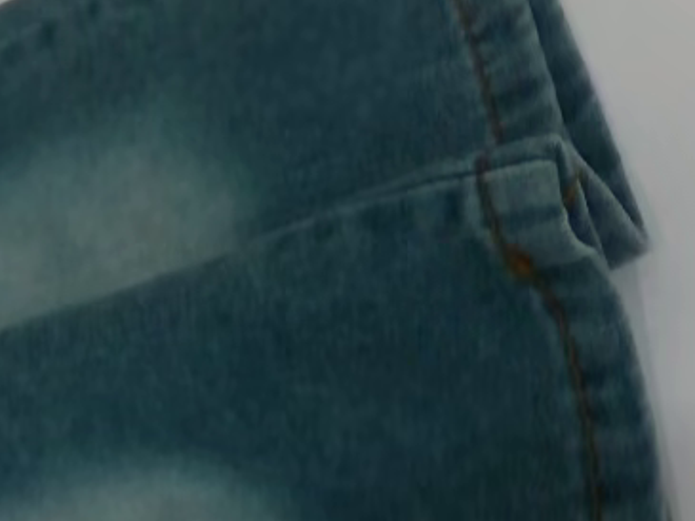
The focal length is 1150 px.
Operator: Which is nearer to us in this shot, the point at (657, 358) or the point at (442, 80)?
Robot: the point at (657, 358)
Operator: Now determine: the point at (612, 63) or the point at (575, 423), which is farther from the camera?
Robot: the point at (612, 63)
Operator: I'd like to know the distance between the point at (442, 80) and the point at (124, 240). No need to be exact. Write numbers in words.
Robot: four inches
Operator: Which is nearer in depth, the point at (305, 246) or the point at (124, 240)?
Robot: the point at (305, 246)
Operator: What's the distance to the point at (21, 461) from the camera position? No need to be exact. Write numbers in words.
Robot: twelve inches
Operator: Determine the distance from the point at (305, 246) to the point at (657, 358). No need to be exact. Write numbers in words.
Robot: three inches
